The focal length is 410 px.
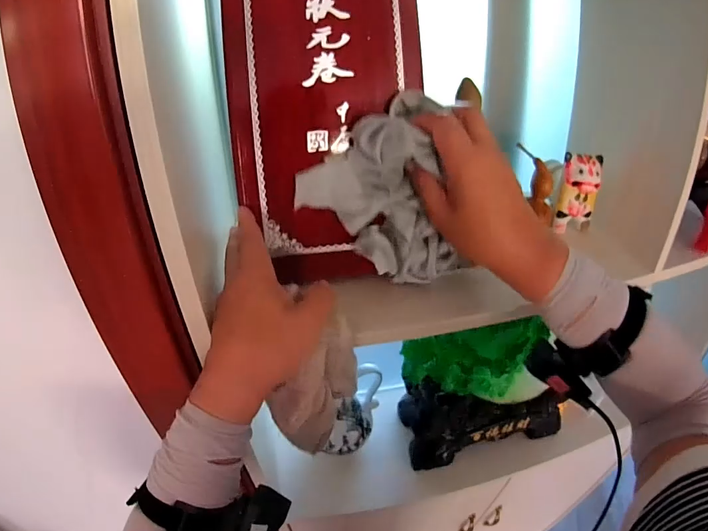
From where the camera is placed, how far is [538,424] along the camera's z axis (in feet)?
2.095

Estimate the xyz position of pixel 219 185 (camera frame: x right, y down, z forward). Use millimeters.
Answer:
(-129, -76, 374)

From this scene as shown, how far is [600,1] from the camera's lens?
370mm

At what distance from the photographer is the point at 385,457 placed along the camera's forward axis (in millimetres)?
628

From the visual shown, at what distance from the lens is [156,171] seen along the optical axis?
218 millimetres

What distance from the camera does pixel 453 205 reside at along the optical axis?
28.9cm

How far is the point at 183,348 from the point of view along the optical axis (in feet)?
0.959

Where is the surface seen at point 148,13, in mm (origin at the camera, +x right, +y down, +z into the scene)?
(-179, -220, 276)

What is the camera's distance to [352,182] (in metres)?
0.338

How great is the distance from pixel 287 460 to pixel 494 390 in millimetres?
343

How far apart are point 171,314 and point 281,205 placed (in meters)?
0.134

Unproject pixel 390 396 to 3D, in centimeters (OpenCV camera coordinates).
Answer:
(6.8, 24.0, 72.6)

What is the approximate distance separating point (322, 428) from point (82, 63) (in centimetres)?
32.1

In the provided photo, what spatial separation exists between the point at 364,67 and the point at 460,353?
0.377 metres

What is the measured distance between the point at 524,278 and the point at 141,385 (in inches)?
12.68

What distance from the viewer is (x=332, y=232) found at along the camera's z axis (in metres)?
0.362

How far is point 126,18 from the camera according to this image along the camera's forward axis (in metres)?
0.162

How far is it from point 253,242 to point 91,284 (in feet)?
0.428
